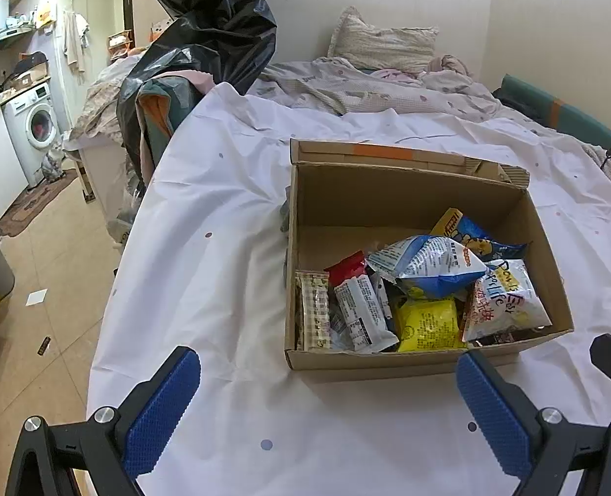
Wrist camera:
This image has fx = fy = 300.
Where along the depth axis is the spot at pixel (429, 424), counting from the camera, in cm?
23.0 cm
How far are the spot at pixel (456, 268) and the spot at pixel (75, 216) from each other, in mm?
1859 mm
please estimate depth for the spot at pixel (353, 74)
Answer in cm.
114.3 cm
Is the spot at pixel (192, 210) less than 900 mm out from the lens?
yes
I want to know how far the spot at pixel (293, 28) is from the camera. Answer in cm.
128.6 cm
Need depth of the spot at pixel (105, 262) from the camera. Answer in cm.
110.2 cm
